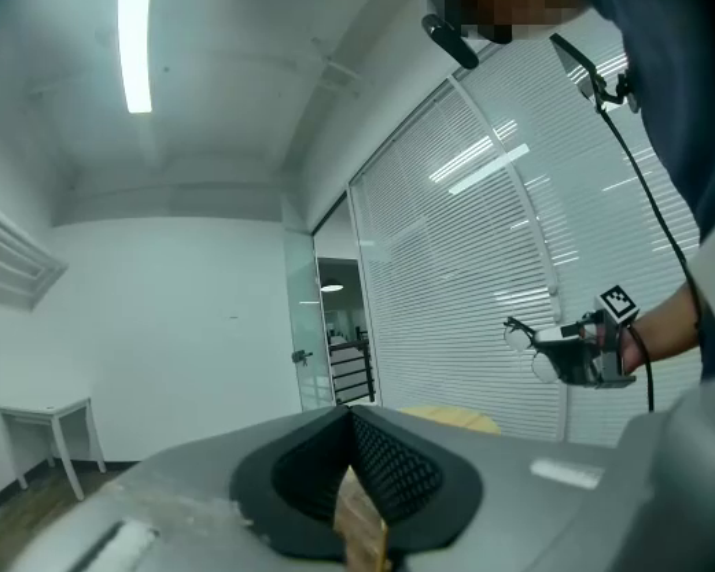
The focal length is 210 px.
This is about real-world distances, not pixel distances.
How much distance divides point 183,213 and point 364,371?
307.2 centimetres

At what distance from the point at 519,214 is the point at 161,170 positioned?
130.84 inches

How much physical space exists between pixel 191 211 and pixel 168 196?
36.6cm

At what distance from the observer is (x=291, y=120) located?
183.4 cm

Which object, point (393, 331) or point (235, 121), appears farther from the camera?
point (235, 121)

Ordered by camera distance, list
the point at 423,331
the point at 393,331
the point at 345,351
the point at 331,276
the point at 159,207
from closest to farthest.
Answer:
the point at 423,331, the point at 393,331, the point at 159,207, the point at 345,351, the point at 331,276

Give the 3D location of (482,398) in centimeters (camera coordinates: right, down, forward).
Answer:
(60.3, 52.4, 83.5)

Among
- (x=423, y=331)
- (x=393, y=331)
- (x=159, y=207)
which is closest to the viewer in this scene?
(x=423, y=331)

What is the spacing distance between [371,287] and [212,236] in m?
1.771

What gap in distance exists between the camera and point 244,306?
6.290 feet

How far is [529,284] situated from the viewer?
72.4 cm

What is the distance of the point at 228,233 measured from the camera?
1.987m

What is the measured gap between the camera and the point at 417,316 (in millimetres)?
1182

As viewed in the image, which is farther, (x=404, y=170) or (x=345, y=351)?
(x=345, y=351)

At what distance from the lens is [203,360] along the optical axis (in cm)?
156.7

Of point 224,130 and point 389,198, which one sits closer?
point 389,198

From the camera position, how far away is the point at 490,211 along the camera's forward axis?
0.845 meters

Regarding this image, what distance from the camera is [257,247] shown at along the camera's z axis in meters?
2.129

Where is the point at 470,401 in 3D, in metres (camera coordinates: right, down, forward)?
(0.568, 0.561, 0.883)

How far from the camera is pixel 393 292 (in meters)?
1.340

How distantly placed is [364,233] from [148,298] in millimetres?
2074

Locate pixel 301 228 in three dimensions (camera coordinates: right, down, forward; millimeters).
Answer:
(-586, -615, 2095)

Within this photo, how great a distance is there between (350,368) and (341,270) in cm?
239.7
